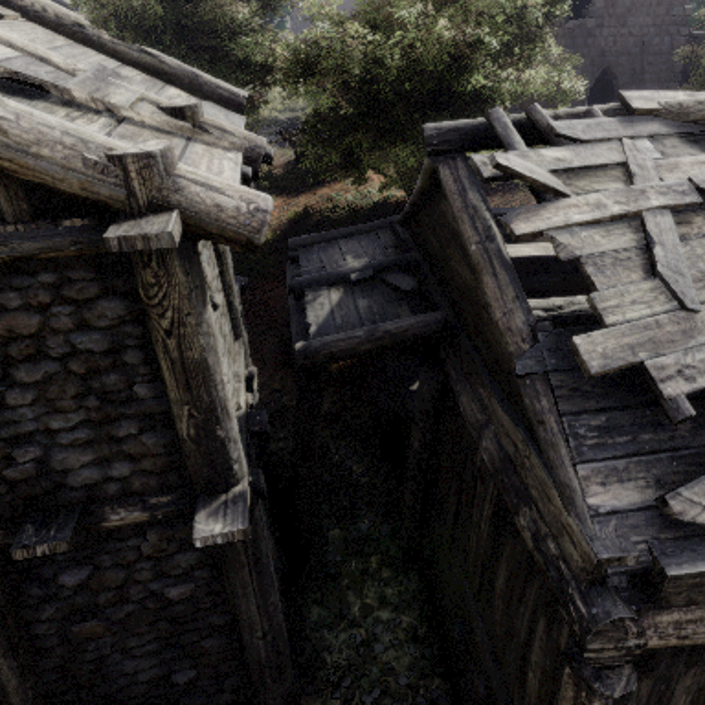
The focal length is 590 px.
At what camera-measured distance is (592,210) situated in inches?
237

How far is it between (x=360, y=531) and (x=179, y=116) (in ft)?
25.8

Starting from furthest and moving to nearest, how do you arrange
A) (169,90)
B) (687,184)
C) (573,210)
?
(169,90), (687,184), (573,210)

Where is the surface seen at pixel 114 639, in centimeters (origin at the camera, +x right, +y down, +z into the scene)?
(-256, 305, 727)

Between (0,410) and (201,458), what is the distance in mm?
1788

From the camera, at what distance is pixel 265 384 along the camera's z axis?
14.1 metres

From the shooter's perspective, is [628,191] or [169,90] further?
[169,90]

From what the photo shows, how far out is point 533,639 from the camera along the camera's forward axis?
20.3 ft

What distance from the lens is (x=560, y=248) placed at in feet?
18.9

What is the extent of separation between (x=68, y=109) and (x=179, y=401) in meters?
2.87

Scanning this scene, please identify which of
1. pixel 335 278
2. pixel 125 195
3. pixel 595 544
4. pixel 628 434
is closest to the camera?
pixel 125 195

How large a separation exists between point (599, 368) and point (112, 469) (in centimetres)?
472

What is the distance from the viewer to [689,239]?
20.1 feet

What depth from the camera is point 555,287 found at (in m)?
10.8

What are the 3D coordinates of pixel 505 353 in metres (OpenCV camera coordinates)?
(1.65, -0.01, 6.26)

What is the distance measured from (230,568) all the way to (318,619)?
13.3ft

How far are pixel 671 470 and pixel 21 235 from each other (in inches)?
237

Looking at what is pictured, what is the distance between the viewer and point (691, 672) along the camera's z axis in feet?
18.3

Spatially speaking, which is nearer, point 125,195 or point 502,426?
point 125,195

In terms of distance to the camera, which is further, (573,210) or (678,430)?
(573,210)

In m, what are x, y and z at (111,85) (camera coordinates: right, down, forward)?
(-2.73, -3.04, 6.52)

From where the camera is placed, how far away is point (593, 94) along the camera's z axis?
1200 inches

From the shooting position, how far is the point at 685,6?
923 inches
